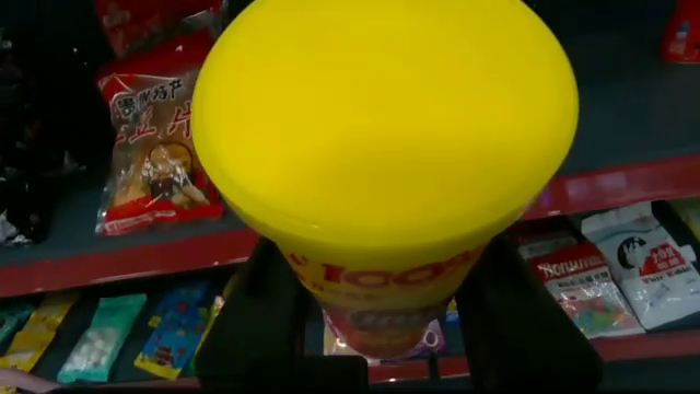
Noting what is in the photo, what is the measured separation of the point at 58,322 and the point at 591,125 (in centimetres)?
120.9

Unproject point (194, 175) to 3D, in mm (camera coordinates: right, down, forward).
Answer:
(-194, -36, 441)

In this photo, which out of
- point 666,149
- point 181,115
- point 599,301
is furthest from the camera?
point 599,301

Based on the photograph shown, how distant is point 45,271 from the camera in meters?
0.47

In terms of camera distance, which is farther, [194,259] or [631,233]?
[631,233]

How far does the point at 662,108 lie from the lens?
382 mm

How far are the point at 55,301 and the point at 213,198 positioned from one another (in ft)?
2.82

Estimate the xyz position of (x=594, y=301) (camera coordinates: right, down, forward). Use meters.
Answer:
(0.437, 0.173, 0.638)

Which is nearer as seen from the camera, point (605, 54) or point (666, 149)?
point (666, 149)

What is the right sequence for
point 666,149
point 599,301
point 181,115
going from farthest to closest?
point 599,301
point 181,115
point 666,149

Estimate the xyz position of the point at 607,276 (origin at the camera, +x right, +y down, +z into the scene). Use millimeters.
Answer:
(468, 130, 649)

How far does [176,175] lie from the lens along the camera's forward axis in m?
0.44

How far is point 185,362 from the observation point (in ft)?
2.54

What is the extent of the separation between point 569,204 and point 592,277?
402 millimetres

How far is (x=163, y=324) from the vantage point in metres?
0.84

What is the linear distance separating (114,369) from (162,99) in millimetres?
667

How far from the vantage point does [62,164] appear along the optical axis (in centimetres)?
62.2

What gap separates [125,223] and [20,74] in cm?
33.1

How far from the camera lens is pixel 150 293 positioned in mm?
922

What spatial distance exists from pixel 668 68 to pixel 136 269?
702 mm

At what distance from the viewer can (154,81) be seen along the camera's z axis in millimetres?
490

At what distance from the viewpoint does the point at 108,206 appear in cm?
47.0
